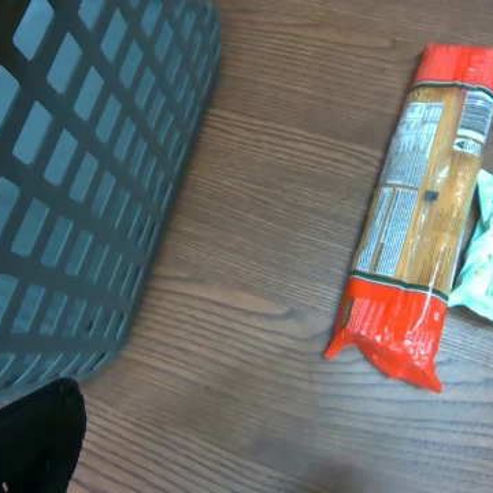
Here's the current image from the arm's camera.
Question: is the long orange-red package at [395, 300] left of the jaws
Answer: No.

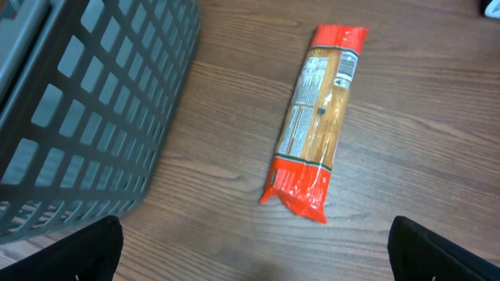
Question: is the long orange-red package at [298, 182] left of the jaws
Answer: No.

